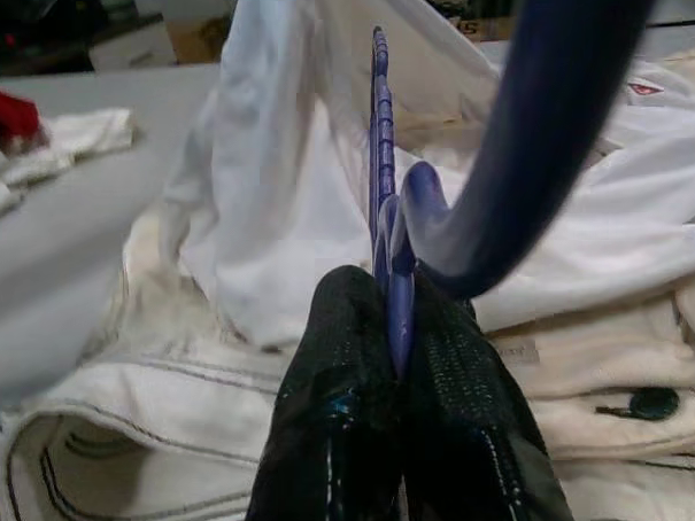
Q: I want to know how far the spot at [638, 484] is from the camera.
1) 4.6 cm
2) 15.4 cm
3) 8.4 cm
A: 2)
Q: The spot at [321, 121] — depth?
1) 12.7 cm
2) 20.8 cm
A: 2)
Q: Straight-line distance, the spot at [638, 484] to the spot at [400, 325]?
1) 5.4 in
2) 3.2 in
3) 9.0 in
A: 1)
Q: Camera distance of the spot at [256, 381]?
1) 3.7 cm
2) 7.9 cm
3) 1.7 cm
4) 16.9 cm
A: 4)
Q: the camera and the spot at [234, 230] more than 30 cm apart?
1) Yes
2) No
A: 2)
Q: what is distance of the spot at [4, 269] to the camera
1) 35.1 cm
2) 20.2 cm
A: 1)
